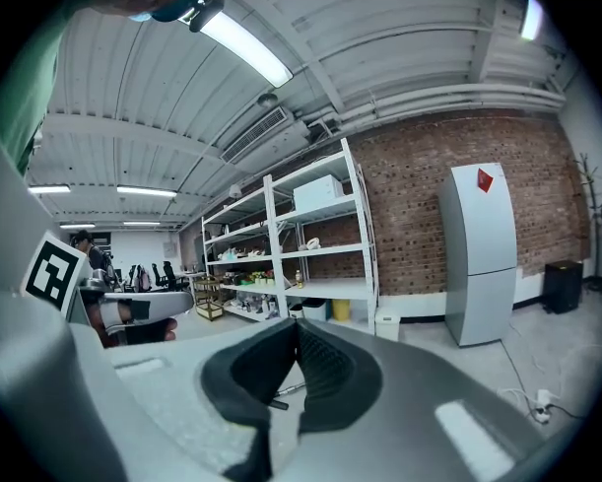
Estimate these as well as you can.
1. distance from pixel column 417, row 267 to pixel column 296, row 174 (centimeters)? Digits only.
168
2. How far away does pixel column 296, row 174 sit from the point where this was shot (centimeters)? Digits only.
149
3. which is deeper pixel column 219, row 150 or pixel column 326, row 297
pixel column 219, row 150
